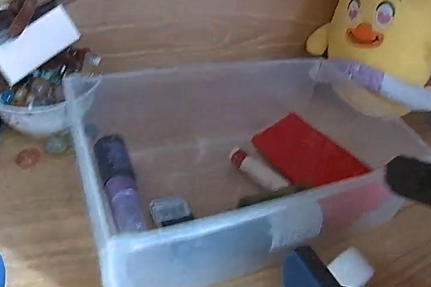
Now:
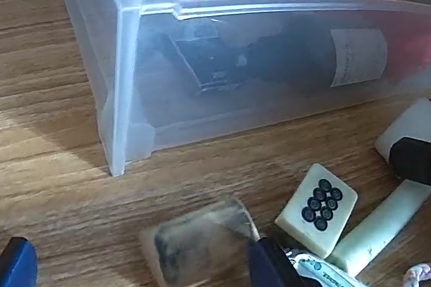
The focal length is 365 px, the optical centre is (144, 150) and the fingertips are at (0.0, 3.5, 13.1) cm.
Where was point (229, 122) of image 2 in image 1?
[191, 282]
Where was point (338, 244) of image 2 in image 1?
out of view
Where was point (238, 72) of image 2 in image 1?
[196, 253]
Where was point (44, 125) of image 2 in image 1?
[65, 282]
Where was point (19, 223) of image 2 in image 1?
out of view
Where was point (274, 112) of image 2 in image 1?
[224, 274]
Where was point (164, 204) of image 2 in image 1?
out of view
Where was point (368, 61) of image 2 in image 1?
[303, 232]
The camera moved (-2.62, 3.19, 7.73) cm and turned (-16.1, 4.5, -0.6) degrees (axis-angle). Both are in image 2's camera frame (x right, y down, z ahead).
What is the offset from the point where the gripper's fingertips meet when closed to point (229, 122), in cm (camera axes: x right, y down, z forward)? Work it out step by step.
Match in image 1: (191, 282)
Lens distortion: small
Without the rotation = (191, 282) rotated by (16.1, -4.5, 0.6) degrees = (159, 174)
Disparity in x = 159 - 229 = -70 px
Pixels from centre = 159 - 144 = 15 px
Depth = (focal length * move right - pixels from centre * move ahead) / disparity = (365 * (-2.62) - 15 * 7.73) / (-70) = (-956.3 - 115.95) / (-70) = -1072.25 / (-70) = 15.3 cm
Right of the camera = (x - centre x) * depth / focal length = (229 - 144) * 15.3 / 365 = 3.6 cm
Down from the camera = (y - centre y) * depth / focal length = (122 - 150) * 15.3 / 365 = -1.2 cm
From the fingertips = (right, down, depth) - fingertips = (3.6, -1.2, 15.3) - (0.0, 3.5, 13.1) = (3.6, -4.7, 2.2) cm
Would closing now pinch that exact spot? no
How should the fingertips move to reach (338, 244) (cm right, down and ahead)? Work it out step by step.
Match in image 1: out of view, so can't triangulate
Estimated depth: about 12.2 cm
Right of the camera: about 7.4 cm
Down from the camera: about 3.6 cm
From the fingertips = (right, down, depth) - fingertips = (7.4, 3.6, 12.2) - (0.0, 3.5, 13.1) = (7.4, 0.1, -0.9) cm
Would closing now pinch that exact spot? no
